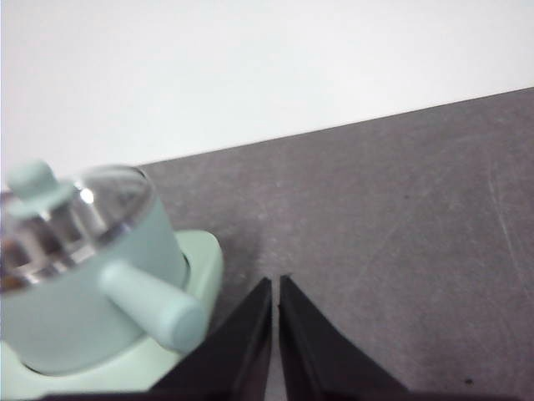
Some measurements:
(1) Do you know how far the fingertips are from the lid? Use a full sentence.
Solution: Measured at the fingertips, my distance to the lid is 232 millimetres.
